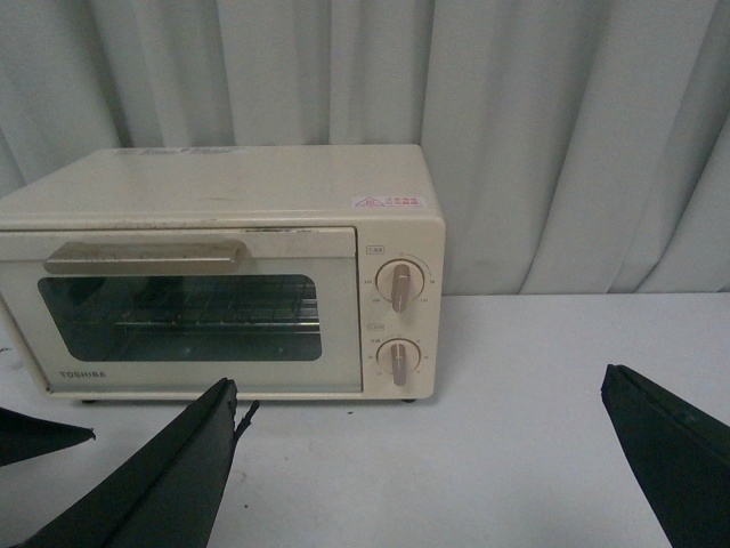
Q: How long do you think the handle at (115, 259) is?
A: approx. 0.134 meters
